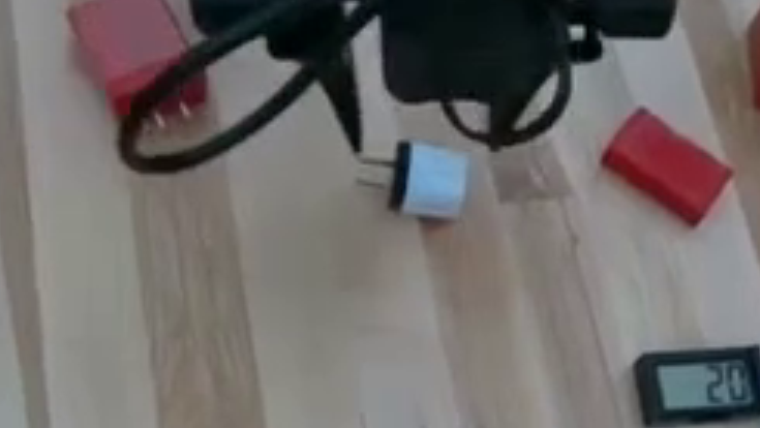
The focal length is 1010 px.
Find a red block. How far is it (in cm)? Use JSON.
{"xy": [668, 162], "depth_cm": 52.5}
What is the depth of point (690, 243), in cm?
53.0
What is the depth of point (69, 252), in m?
0.46
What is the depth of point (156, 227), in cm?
47.4
